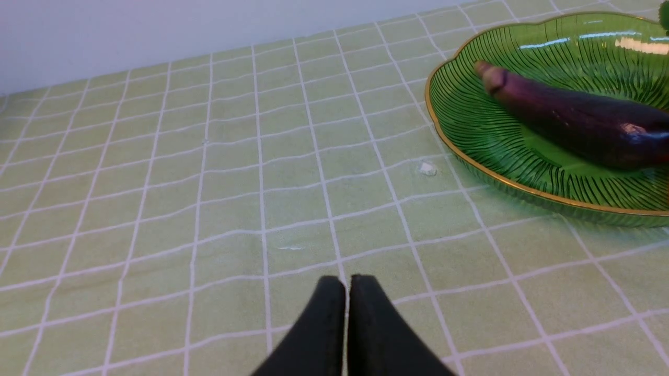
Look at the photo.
The estimated depth of the spot at pixel (453, 230) from the camera is 296 mm.
The spot at pixel (487, 34) sits 398 mm from the camera.
Relative to the camera, the spot at pixel (321, 97) is deeper than the spot at pixel (606, 120) by 133 mm.
The estimated depth of the spot at pixel (38, 134) from the camera is 450 mm.
Between the spot at pixel (280, 333) and the spot at pixel (100, 155), the one that lies farther from the camera is the spot at pixel (100, 155).
The real-world distance between the spot at pixel (453, 230) and the spot at pixel (321, 97) is approximately 199 mm.
